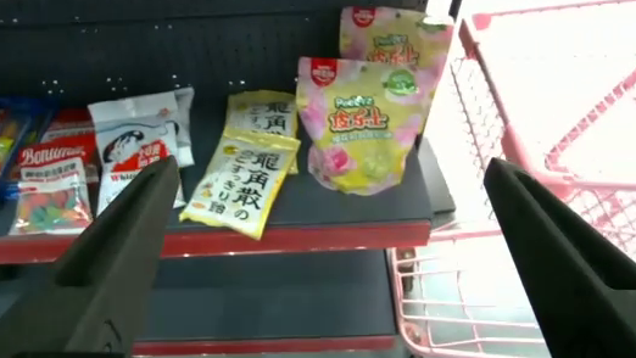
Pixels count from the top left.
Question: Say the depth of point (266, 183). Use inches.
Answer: 23.8 in.

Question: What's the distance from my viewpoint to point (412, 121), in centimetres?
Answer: 53.4 cm.

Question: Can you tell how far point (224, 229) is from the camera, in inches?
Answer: 22.8 in.

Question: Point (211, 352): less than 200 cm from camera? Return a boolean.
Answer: True

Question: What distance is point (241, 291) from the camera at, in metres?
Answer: 0.925 m.

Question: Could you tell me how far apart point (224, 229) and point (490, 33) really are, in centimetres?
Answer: 45.7 cm.

